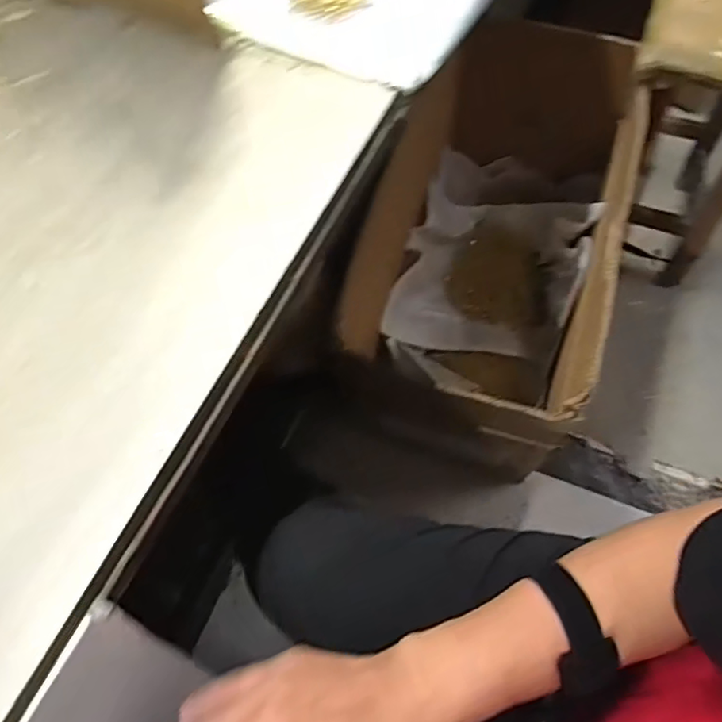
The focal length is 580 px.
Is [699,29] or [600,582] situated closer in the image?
[600,582]

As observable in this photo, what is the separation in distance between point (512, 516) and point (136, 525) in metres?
0.842

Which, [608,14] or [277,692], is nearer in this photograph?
[277,692]

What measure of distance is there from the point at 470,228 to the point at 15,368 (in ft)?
2.961

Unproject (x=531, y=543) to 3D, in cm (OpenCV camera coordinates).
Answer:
(14.8, 15.5, 49.7)

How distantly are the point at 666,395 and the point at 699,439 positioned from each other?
10.7 centimetres

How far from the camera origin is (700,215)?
3.437 ft

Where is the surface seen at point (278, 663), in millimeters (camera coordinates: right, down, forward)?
(-43, 165, 341)

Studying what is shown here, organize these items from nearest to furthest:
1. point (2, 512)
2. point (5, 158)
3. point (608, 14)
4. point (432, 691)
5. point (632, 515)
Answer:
point (432, 691) → point (2, 512) → point (5, 158) → point (632, 515) → point (608, 14)

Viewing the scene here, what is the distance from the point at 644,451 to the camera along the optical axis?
3.596 ft

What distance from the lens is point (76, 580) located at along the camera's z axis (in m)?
0.388

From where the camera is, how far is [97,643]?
1.250 feet

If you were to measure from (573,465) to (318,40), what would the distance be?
2.953ft

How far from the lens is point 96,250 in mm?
467

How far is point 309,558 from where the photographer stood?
1.658 ft

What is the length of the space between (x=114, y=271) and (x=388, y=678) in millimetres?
339

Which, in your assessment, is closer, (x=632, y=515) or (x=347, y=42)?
(x=347, y=42)

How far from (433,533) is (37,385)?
1.059 feet

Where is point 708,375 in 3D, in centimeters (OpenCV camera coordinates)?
(72.6, 3.1, 114.5)

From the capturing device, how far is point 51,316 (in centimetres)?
44.8

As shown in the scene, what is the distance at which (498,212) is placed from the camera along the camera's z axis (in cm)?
116.2

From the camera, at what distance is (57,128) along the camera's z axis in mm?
506

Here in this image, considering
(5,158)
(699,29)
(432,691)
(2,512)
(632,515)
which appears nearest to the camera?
(432,691)
